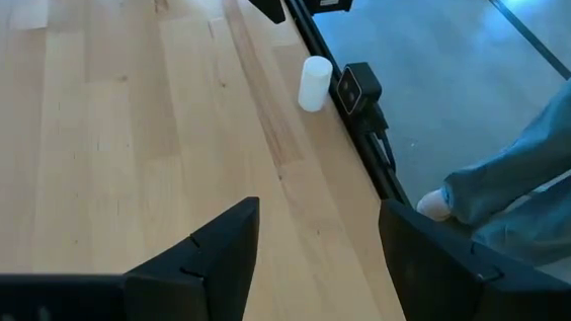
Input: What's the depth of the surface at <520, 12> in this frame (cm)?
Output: 194.8 centimetres or so.
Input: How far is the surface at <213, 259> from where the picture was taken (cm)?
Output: Approximately 6.5 centimetres.
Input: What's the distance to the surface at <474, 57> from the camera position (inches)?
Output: Estimated at 67.5 inches.
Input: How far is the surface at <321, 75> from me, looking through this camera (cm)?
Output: Estimated at 35.3 centimetres.
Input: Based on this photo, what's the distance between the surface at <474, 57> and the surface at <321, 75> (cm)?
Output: The distance is about 173.5 centimetres.
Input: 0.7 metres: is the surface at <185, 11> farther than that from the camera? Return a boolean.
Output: False
